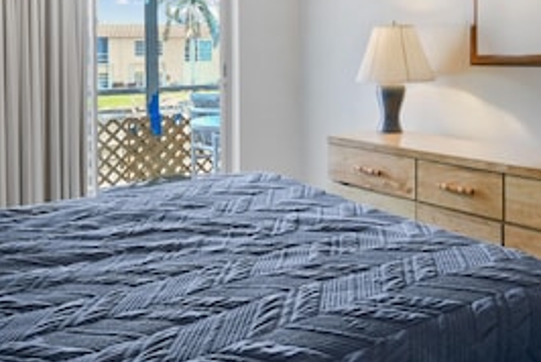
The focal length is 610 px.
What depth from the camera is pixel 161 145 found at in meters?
3.75

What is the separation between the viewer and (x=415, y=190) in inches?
110

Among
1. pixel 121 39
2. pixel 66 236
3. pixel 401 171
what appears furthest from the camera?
pixel 121 39

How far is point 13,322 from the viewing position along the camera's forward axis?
107 cm

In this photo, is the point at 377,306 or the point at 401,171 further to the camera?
the point at 401,171

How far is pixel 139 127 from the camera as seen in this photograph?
364cm

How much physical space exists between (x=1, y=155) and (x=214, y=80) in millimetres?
1439

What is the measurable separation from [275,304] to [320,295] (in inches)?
3.6

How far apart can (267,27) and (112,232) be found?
2626 millimetres

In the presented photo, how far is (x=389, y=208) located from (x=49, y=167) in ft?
5.60

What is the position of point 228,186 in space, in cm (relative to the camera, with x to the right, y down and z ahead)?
(-14, 1, 206)

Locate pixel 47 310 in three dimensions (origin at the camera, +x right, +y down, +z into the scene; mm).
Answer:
(-399, 223, 1118)

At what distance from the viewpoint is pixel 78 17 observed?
3.05m

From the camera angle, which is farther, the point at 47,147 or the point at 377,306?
the point at 47,147

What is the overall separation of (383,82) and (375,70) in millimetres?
74

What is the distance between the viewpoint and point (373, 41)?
3.11 meters

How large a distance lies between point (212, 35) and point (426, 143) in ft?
5.17

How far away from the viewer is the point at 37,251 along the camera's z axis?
1.44 m

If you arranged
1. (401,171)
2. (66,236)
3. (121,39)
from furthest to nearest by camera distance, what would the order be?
(121,39) → (401,171) → (66,236)

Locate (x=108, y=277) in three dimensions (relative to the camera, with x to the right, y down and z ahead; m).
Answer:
(-0.33, 0.19, 1.28)

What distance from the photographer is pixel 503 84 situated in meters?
2.93

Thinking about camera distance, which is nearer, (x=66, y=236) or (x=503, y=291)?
(x=503, y=291)

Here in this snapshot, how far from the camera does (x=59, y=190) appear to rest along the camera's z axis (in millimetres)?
3122
